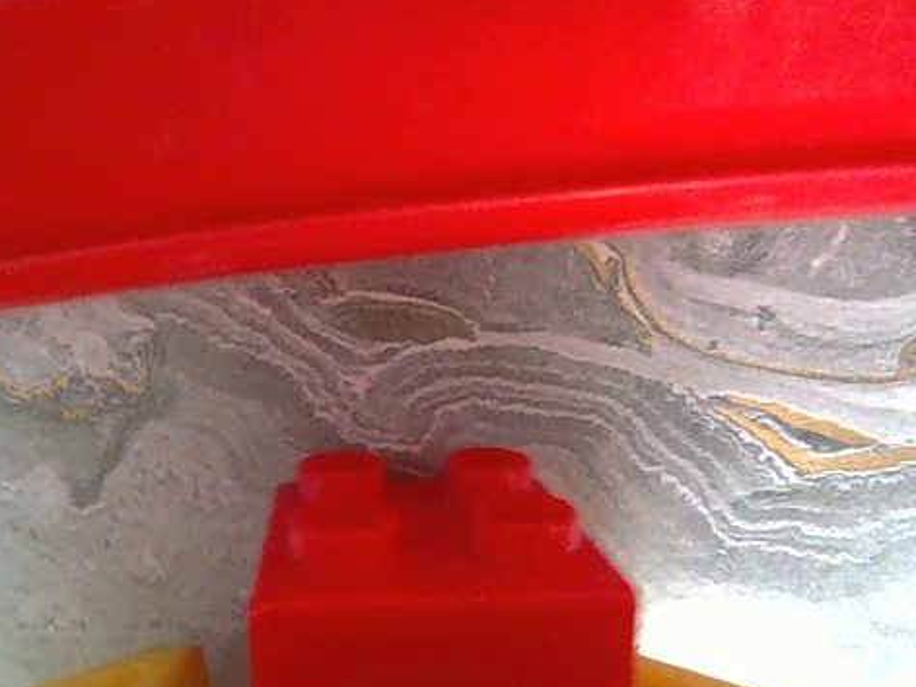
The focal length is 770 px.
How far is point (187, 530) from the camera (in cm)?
9.1
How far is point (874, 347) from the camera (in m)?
0.091
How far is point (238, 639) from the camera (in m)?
0.094
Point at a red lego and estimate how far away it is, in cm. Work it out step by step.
Pixel: (444, 621)
Opposite edges: (251, 657), (633, 657)
Span in pixels = 633 - 251 = 382 px
Physical span ~ 3.1 cm
Distance = focal length * physical span / span in pixels = 770 * 3.1 / 382 = 6.2 cm
